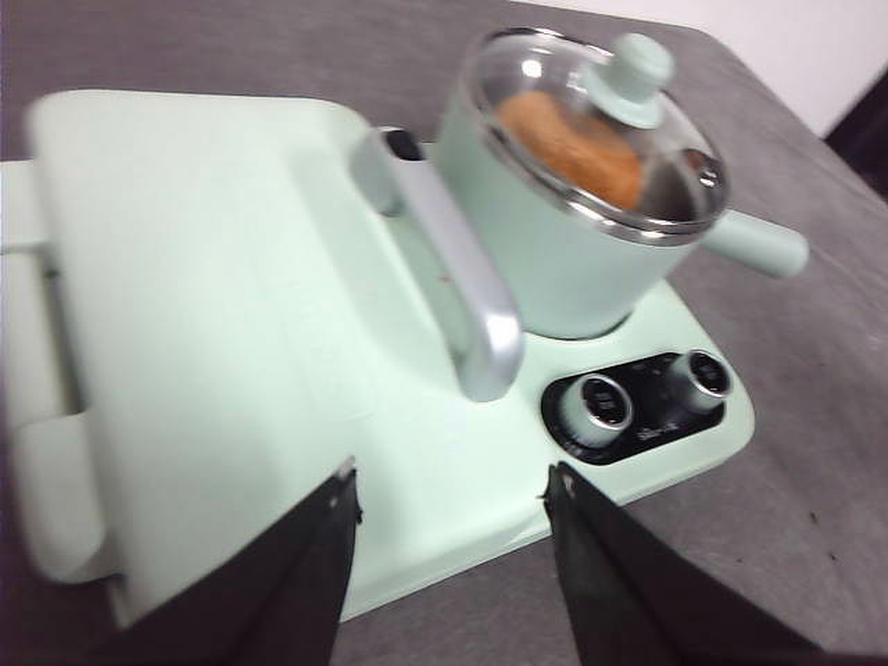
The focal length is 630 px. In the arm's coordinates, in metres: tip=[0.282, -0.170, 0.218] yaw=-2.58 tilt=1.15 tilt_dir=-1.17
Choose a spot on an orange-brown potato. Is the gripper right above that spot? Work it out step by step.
Orange-brown potato: pixel (572, 143)
Where the gripper would land: (346, 652)
Error right in the picture ≈ 0.078 m
Error up in the picture ≈ 0.239 m
Picture right, in the arm's axes = (cos(yaw), sin(yaw)) = (cos(-2.58), sin(-2.58)) = (-0.846, -0.533)
Picture up, in the arm's axes = (-sin(yaw), cos(yaw)) = (0.533, -0.846)
Move = error right · picture right + error up · picture up = 0.078 · (-0.846, -0.533) + 0.239 · (0.533, -0.846) = (0.061, -0.244) m
Target = tip + move = (0.282, -0.170) + (0.061, -0.244) = (0.343, -0.414) m
Length of the move = √(0.061² + (-0.244)²) = 0.252 m
Lined up (within 0.02 m)? 0.252 ≥ 0.02, so no
